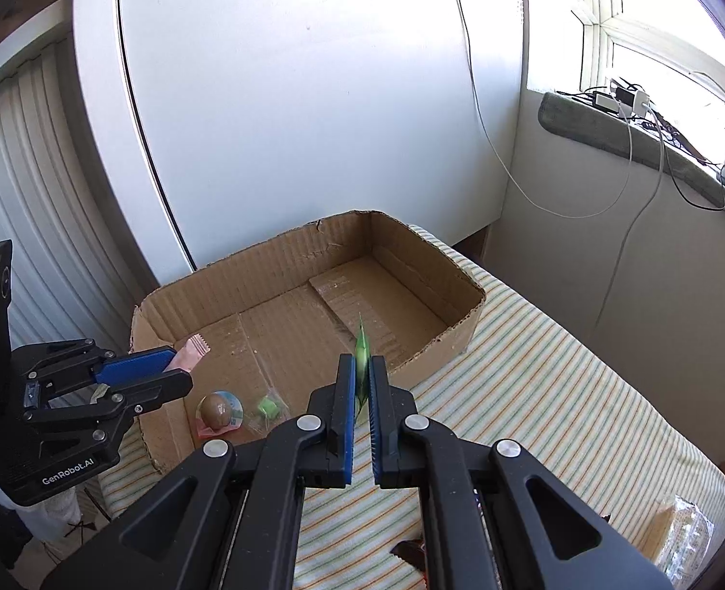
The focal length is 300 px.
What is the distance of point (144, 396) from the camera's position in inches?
4.72

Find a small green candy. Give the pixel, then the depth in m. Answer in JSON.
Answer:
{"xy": [268, 409], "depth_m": 0.197}

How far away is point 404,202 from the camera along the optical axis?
1.361ft

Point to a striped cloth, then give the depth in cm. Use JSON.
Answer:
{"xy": [548, 380], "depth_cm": 21.2}

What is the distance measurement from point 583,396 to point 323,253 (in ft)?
0.95

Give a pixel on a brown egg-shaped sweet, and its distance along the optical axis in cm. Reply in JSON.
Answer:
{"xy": [218, 409], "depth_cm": 18.8}

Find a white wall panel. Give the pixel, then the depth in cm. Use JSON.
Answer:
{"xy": [307, 128], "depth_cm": 26.5}

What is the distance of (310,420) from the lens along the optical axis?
0.08 meters

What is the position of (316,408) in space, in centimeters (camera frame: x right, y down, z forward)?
(-1.5, 3.7, 9.0)

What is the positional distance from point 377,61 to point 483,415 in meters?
0.36

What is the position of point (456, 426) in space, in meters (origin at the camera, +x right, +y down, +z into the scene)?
(0.069, 0.097, 0.197)

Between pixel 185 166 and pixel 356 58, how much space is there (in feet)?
0.67

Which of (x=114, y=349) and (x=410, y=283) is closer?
(x=410, y=283)

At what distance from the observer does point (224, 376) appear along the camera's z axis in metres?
0.23

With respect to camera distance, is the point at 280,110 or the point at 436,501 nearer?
the point at 436,501

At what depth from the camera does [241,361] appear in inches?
9.32

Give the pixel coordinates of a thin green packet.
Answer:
(362,346)

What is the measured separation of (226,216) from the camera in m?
0.27

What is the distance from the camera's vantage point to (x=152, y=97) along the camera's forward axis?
0.507 feet

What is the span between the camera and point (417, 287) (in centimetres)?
28.4

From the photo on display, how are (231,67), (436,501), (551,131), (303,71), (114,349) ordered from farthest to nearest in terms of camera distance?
(551,131) → (114,349) → (303,71) → (231,67) → (436,501)

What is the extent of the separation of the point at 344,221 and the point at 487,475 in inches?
10.69
